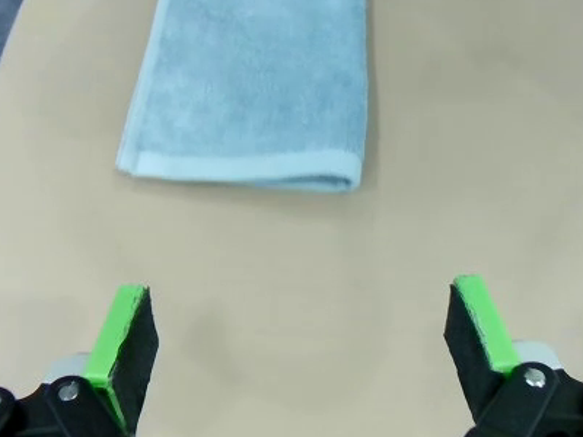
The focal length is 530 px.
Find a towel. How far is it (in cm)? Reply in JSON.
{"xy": [251, 92], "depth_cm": 37.9}
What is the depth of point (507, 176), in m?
0.362
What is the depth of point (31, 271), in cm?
32.3
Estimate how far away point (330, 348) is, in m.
0.313
